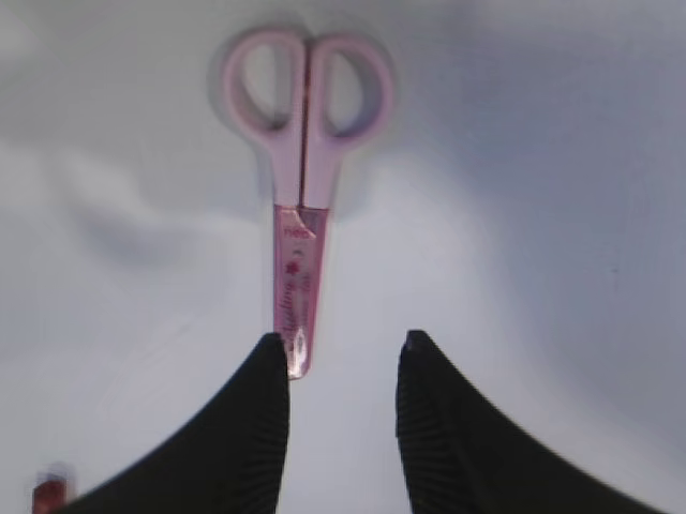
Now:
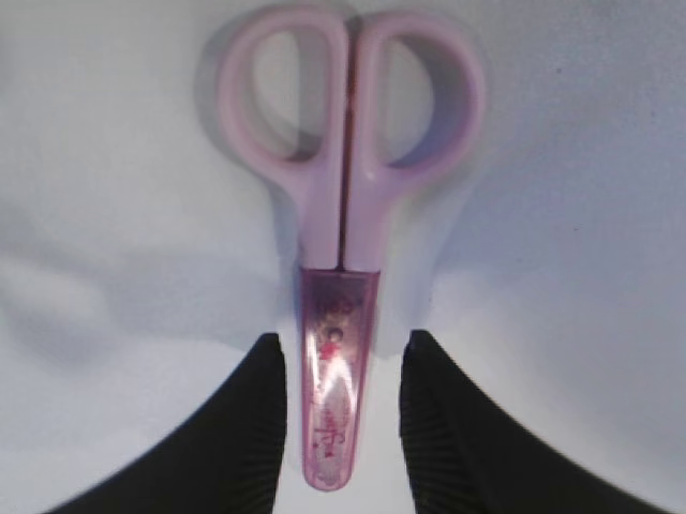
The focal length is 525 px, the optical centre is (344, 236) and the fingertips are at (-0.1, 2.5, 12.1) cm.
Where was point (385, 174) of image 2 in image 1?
[329, 140]
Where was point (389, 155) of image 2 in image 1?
[334, 129]
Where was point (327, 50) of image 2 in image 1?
[292, 58]
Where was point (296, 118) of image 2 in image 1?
[273, 102]
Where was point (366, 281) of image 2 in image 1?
[319, 215]
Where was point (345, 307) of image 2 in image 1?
[304, 234]
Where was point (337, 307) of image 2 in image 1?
[298, 234]
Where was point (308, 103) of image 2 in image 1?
[280, 93]
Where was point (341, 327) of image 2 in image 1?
[301, 249]
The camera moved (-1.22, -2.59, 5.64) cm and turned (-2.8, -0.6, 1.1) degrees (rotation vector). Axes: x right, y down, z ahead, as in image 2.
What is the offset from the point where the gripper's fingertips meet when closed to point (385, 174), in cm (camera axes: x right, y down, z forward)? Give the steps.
In image 1: (329, 140)
Lens distortion: small
Corrected for the turn = (329, 140) rotated by (2.8, 0.6, -1.1) degrees = (332, 114)
Parallax in y = 114 - 174 = -60 px
Pixels from centre = 114 - 236 = -122 px
Depth = (focal length * move down - pixels from centre * move ahead) / parallax = (525 * (-2.59) - (-122) * 5.64) / (-60) = (-1359.75 - (-688.08)) / (-60) = -671.67 / (-60) = 11.2 cm
Right of the camera = (x - centre x) * depth / focal length = (385 - 344) * 11.2 / 525 = 0.9 cm
Down from the camera = (y - centre y) * depth / focal length = (174 - 236) * 11.2 / 525 = -1.3 cm
From the fingertips = (right, down, depth) - fingertips = (0.9, -1.3, 11.2) - (-0.1, 2.5, 12.1) = (1.0, -3.8, -0.9) cm
Is that point where the fingertips would close? no
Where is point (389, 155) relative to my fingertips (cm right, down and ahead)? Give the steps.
In image 1: (334, 129)
Lens distortion: small
Corrected for the turn = (334, 129) rotated by (2.8, 0.6, -1.1) degrees = (337, 102)
Parallax in y = 102 - 155 = -53 px
Pixels from centre = 102 - 236 = -134 px
Depth = (focal length * move down - pixels from centre * move ahead) / parallax = (525 * (-2.59) - (-134) * 5.64) / (-53) = (-1359.75 - (-755.76)) / (-53) = -603.99 / (-53) = 11.4 cm
Right of the camera = (x - centre x) * depth / focal length = (389 - 344) * 11.4 / 525 = 1.0 cm
Down from the camera = (y - centre y) * depth / focal length = (155 - 236) * 11.4 / 525 = -1.8 cm
From the fingertips = (right, down, depth) - fingertips = (1.0, -1.8, 11.4) - (-0.1, 2.5, 12.1) = (1.1, -4.3, -0.7) cm
Is that point where the fingertips would close? no
